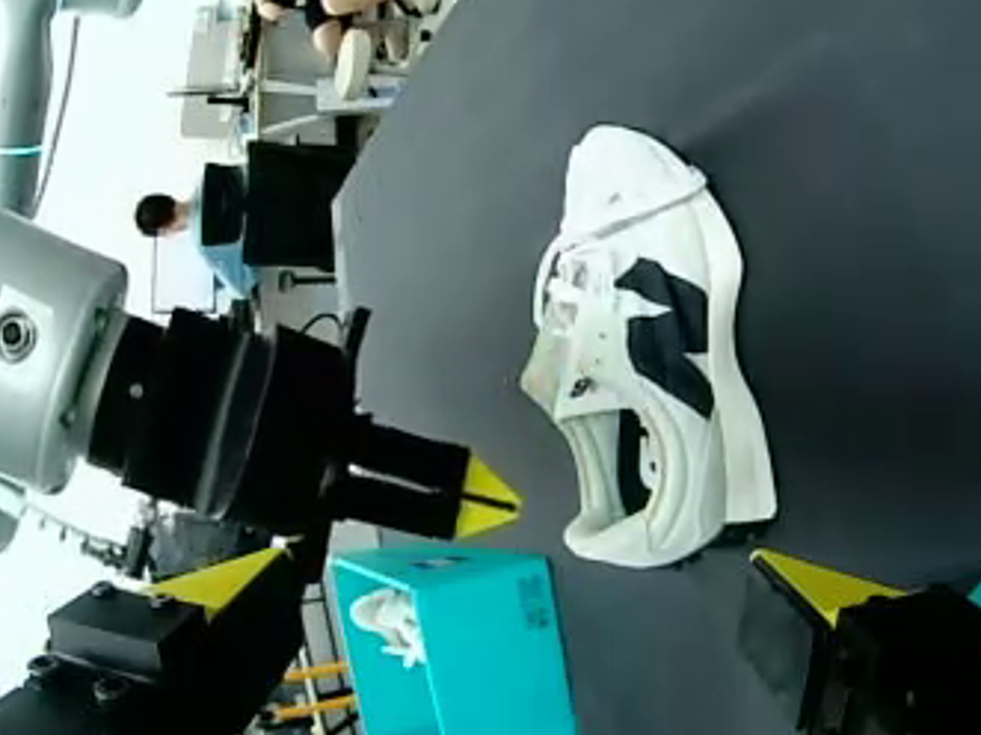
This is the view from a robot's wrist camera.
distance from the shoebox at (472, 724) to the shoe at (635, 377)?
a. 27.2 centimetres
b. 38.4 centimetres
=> b
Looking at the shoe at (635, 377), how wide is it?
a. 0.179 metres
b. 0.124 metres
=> b
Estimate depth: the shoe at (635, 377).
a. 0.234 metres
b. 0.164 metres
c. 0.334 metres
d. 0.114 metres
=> c
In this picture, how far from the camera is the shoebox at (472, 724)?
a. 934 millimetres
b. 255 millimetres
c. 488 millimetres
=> c
